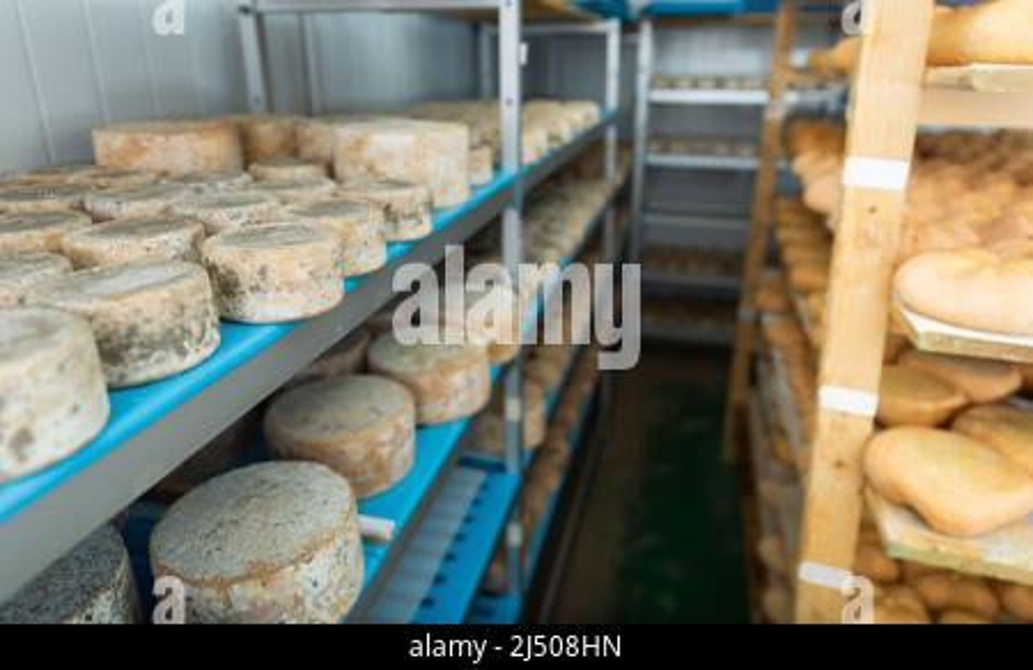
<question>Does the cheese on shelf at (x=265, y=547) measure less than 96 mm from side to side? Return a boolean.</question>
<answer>false</answer>
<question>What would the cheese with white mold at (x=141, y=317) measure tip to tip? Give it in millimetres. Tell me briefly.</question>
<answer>Estimated 134 mm.</answer>
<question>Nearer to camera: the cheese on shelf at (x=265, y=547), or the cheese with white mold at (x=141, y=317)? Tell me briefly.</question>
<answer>Closer: the cheese with white mold</answer>
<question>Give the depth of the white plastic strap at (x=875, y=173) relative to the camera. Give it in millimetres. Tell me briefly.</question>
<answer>Roughly 987 mm.</answer>
